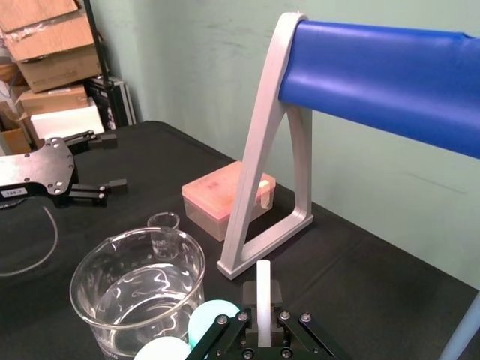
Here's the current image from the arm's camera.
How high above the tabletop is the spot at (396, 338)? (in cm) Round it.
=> It's 0 centimeters up.
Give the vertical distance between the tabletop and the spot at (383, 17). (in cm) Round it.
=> Its height is 25 centimeters.
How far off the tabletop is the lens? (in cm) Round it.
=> The camera is at 29 centimeters.
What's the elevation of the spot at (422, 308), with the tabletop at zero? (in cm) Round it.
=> It's 0 centimeters up.
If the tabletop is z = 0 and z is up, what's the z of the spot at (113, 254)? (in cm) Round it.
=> Its height is 10 centimeters.
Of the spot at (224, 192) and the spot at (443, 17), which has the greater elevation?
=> The spot at (443, 17) is higher.
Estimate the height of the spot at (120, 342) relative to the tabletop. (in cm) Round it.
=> Its height is 10 centimeters.
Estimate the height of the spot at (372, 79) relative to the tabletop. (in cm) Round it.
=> Its height is 23 centimeters.
